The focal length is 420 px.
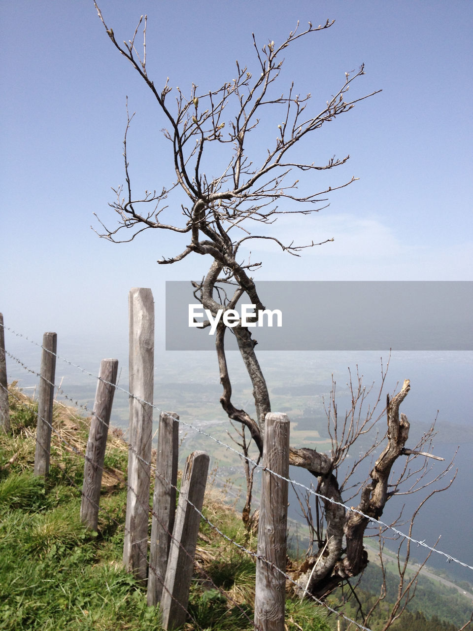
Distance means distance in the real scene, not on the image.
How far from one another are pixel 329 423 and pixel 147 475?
255 centimetres

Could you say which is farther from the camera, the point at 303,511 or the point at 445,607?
the point at 445,607

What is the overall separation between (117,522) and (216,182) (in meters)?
4.09

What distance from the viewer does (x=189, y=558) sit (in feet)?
10.1

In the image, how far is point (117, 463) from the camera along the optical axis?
6.43 m

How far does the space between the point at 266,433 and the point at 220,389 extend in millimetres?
3568

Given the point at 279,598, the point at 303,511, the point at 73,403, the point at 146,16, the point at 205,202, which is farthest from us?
the point at 73,403

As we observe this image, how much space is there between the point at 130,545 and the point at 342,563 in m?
2.81

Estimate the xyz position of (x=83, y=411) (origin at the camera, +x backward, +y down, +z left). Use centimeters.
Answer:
(-791, 180, 288)

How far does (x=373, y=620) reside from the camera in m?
7.48

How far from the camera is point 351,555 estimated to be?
506cm

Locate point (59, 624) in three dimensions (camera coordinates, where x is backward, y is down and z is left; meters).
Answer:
(-3.17, 2.32, 1.33)

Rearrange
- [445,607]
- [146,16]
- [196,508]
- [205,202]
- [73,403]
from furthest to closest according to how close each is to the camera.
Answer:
1. [445,607]
2. [73,403]
3. [205,202]
4. [146,16]
5. [196,508]

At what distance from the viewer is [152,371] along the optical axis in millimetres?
3756

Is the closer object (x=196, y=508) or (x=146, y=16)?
(x=196, y=508)

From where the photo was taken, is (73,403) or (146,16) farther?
(73,403)

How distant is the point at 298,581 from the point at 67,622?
3124mm

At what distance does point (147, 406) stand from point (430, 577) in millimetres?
52070

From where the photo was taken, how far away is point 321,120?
442 cm

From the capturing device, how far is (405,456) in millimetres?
4863

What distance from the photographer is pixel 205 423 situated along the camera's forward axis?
3866cm

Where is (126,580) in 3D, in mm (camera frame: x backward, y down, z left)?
(-3566, 2237, 926)

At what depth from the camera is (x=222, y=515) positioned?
20.7ft
